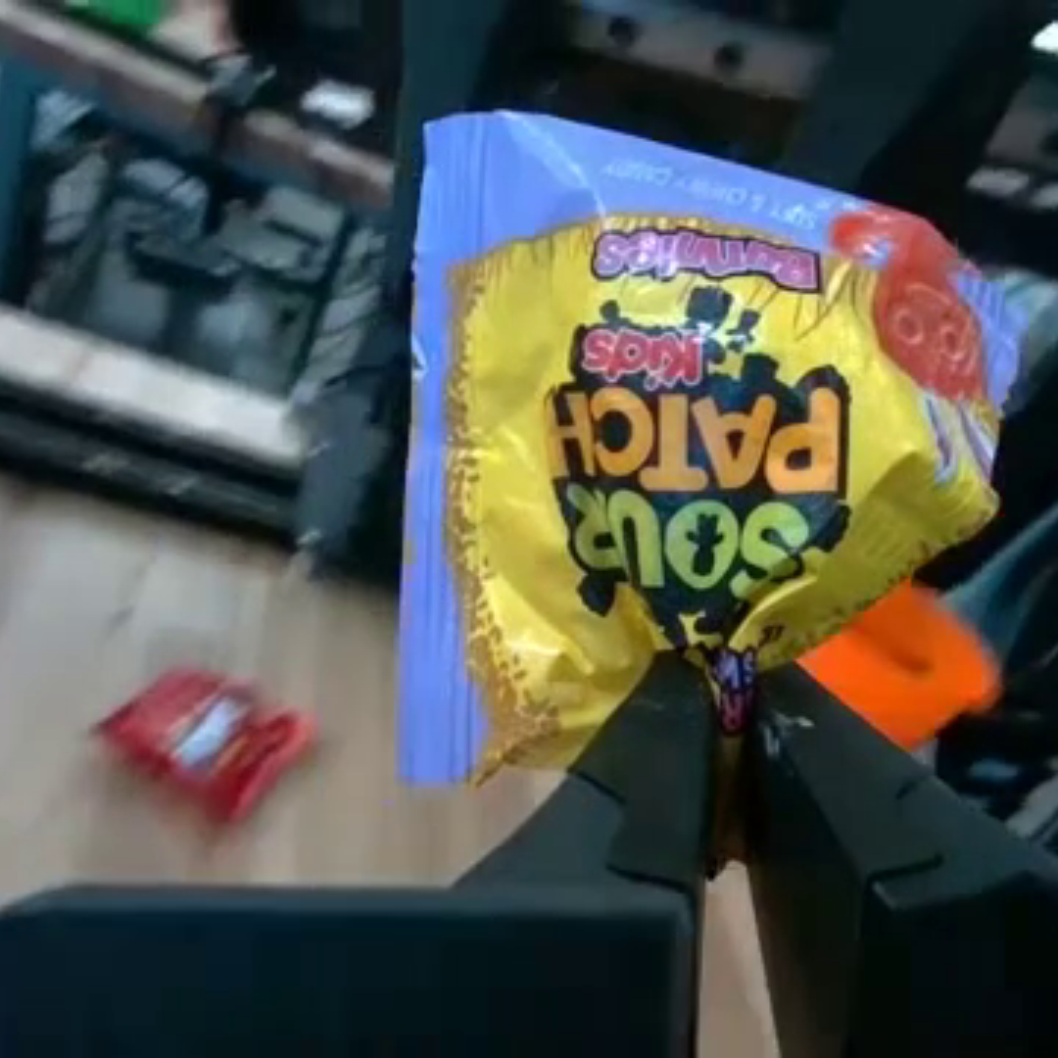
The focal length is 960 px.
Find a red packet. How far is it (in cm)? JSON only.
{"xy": [201, 733], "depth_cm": 41.1}
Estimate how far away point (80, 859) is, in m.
0.35
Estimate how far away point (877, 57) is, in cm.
14.4
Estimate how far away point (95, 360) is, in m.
0.63
